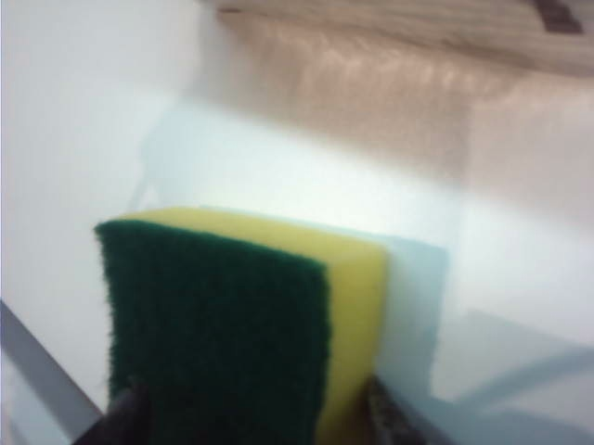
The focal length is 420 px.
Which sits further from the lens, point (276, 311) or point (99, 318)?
Point (99, 318)
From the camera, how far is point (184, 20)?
12.0 cm
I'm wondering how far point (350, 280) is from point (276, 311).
1.6 cm
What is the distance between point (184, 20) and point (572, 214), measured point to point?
10.8 cm
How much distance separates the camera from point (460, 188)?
8.3 cm
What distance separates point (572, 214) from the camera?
7.3 cm
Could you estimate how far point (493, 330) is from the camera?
8.3 cm
